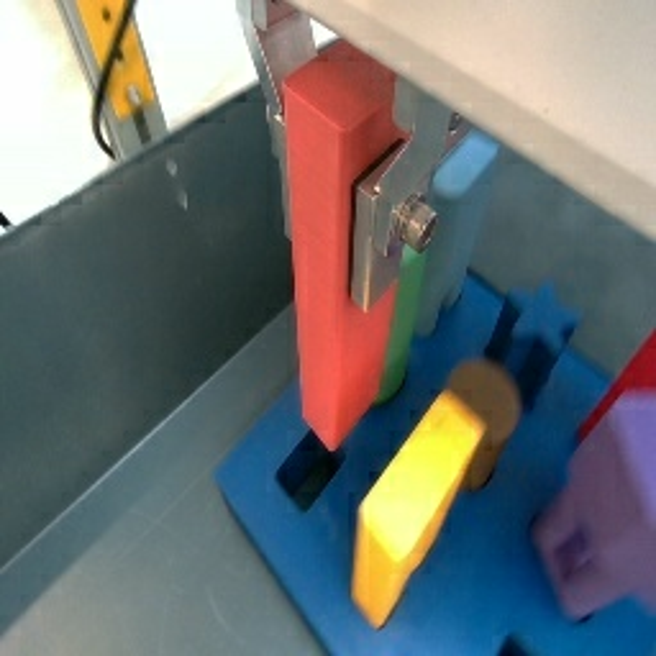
closer one? the spot at 226,242 / the spot at 316,316
the spot at 316,316
closer one? the spot at 367,80 / the spot at 88,283
the spot at 367,80
From where this photo was taken, how far away is the spot at 247,316 in mm?
362 millimeters
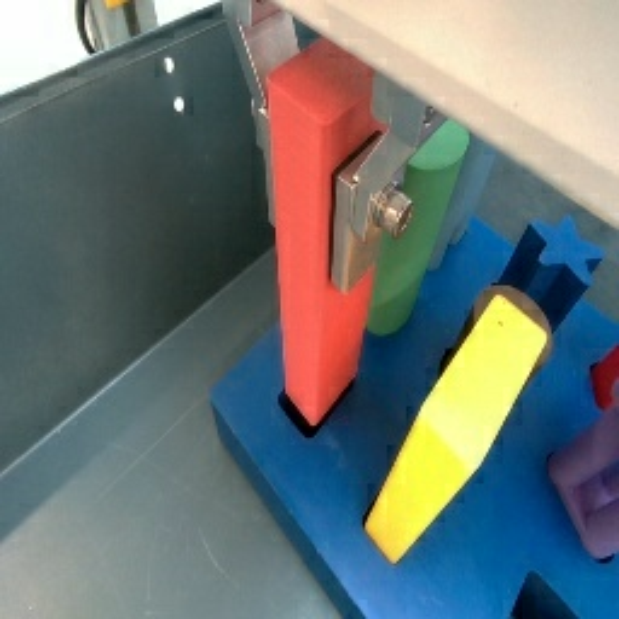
closer one? the spot at 436,73 / the spot at 81,508
the spot at 436,73
From where this photo was taken, how far away is the spot at 475,286 in mm?
275 millimeters
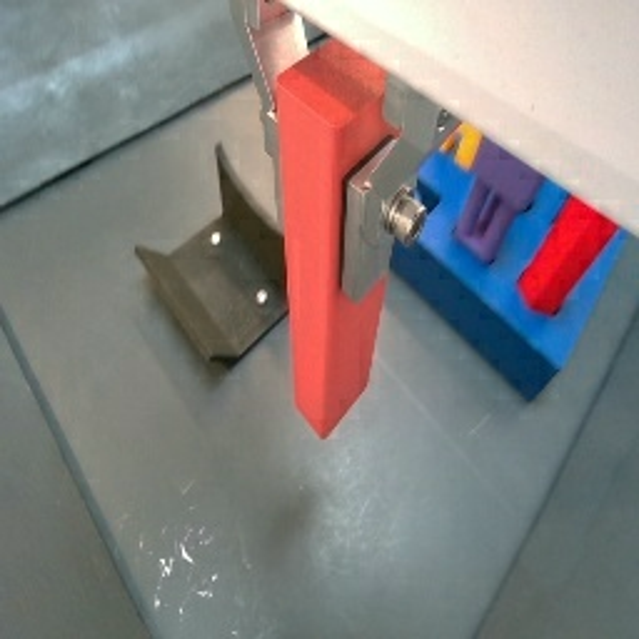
closer one? the spot at 515,53 / the spot at 507,248
the spot at 515,53
From where this photo was taken, how far away is the spot at 131,495 in mm?
307 millimeters
